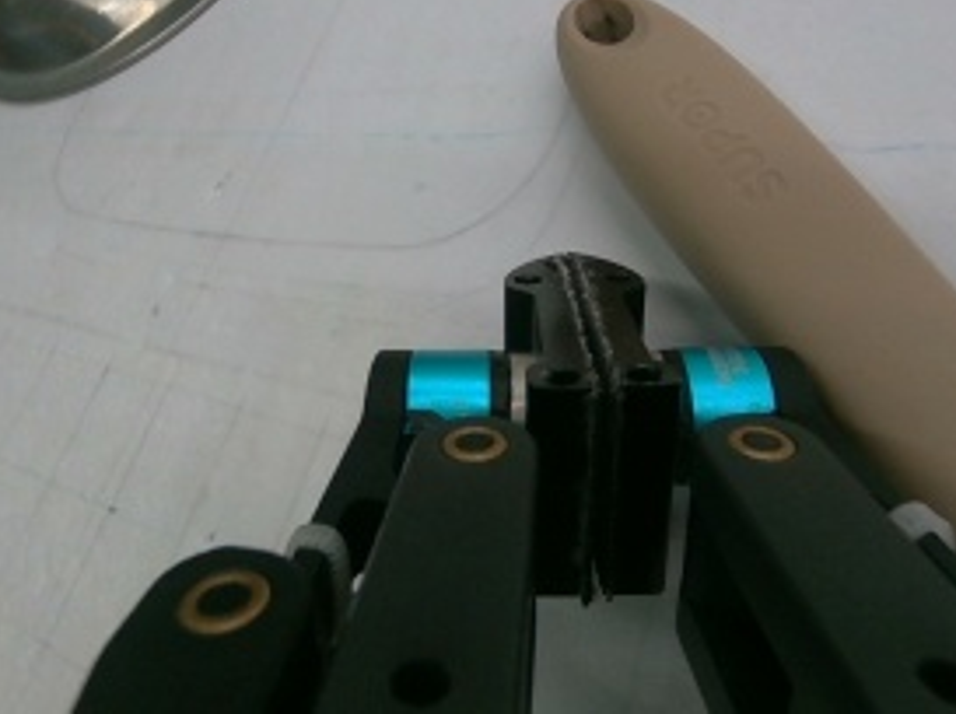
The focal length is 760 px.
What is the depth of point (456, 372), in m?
0.08
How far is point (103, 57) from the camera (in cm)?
20.7
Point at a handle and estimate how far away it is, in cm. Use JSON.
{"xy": [800, 225], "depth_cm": 7.8}
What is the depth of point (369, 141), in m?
0.15
